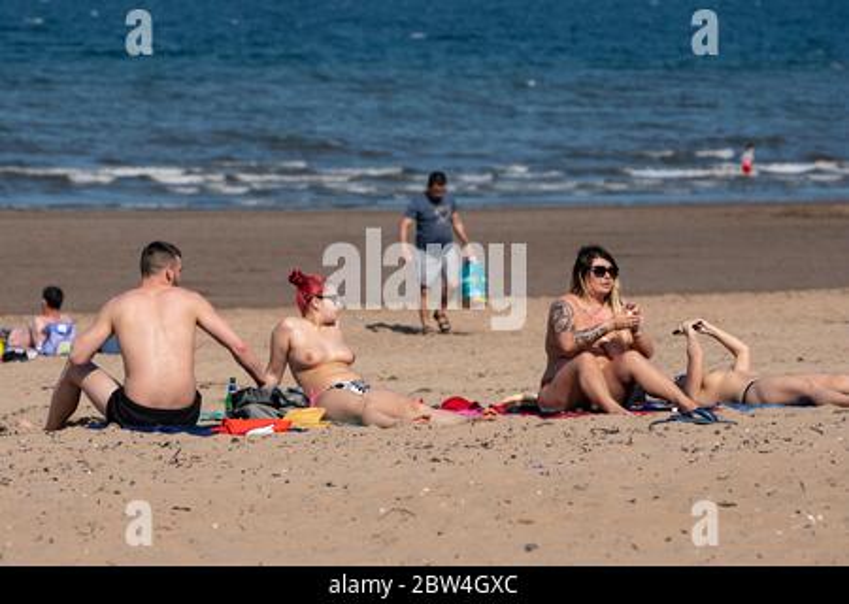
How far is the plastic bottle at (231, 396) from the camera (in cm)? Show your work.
Endpoints: (234, 376), (226, 416)
True span ≈ 21.6 cm
Apparent span = √((234 - 226)² + (416 - 376)²) = 41 px
Focal length ≈ 3800 px
Depth = focal length · true span / apparent span = 3800 · 21.6 / 41 = 2002.0 cm
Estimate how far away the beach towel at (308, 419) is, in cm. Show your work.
Endpoints: (282, 418), (325, 414)
True span ≈ 22.2 cm
Apparent span = √((325 - 282)² + (418 - 414)²) = 43 px
Depth = focal length · true span / apparent span = 3800 · 22.2 / 43 = 1961.9 cm
